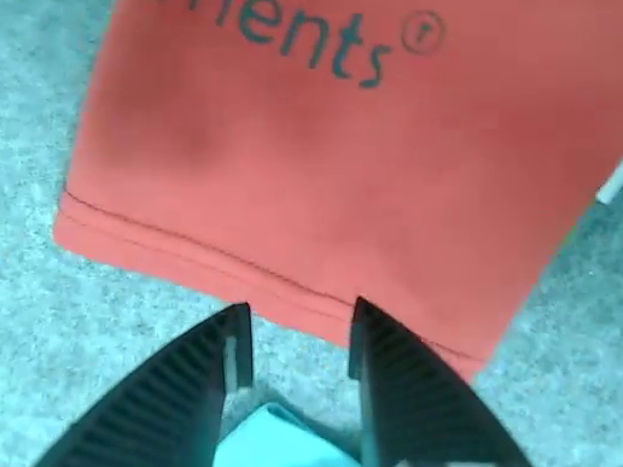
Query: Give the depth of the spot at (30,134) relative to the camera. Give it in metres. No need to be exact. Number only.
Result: 0.17
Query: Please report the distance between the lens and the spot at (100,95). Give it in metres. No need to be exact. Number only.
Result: 0.16
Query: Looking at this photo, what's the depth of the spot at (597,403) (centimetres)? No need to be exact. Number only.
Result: 19
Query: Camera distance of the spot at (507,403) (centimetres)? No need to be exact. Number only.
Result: 19
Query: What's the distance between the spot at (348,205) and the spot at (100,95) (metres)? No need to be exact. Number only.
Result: 0.08
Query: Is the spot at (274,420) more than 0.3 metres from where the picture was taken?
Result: Nope.
